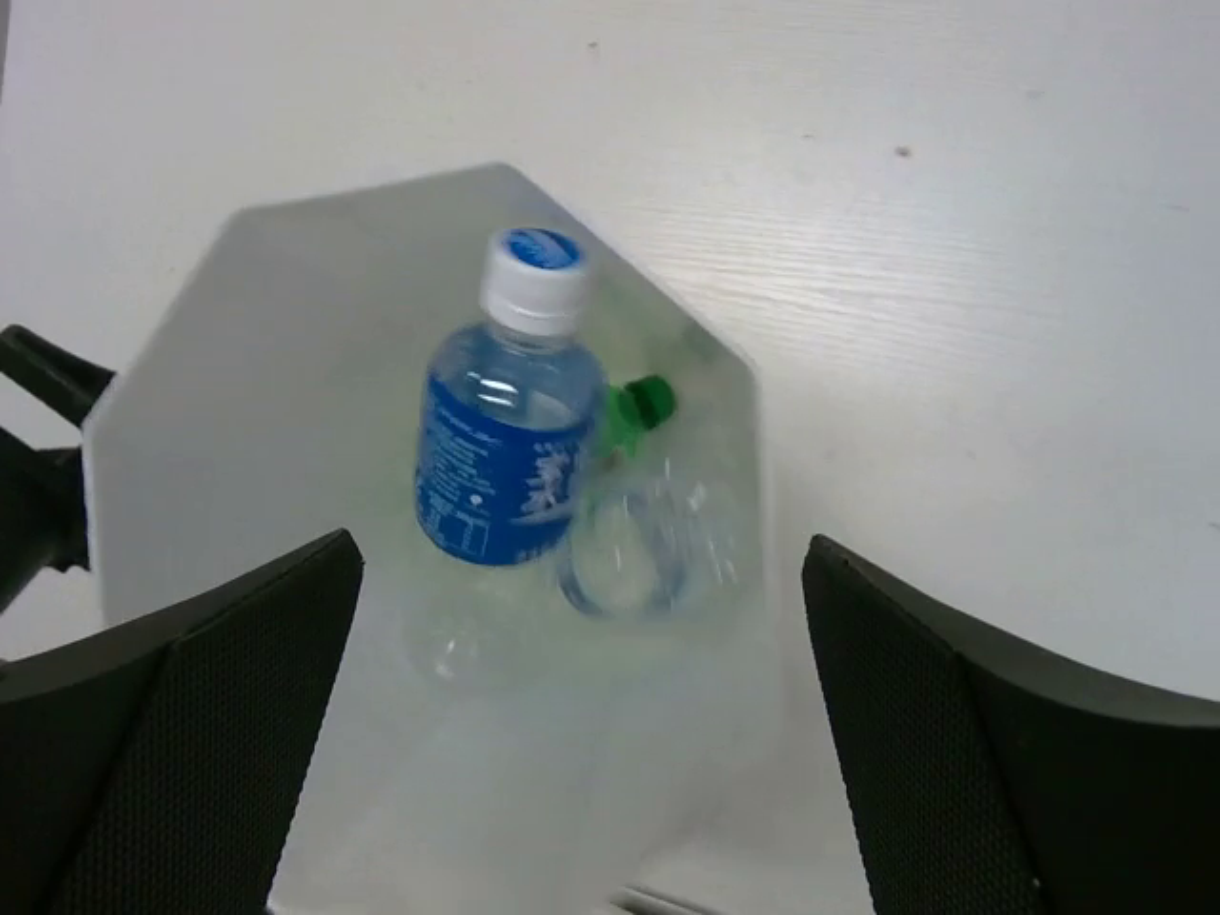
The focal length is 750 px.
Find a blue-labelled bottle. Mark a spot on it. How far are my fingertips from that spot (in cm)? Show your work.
Where the fingertips would meet: pixel (578, 552), depth ≈ 14.9 cm
Blue-labelled bottle: pixel (515, 389), depth ≈ 25.5 cm
Ahead = object depth − fingertip depth = 25.5 − 14.9 = 10.6 cm
Right of the fingertips ≈ -2.6 cm
Down from the fingertips ≈ -4.4 cm
Total distance = √(ahead² + right² + down²) = √(10.6² + (-2.6)² + (-4.4)²) = 11.8 cm
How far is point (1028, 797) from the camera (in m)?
0.07
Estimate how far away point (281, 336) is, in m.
0.26
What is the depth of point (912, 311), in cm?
43.3
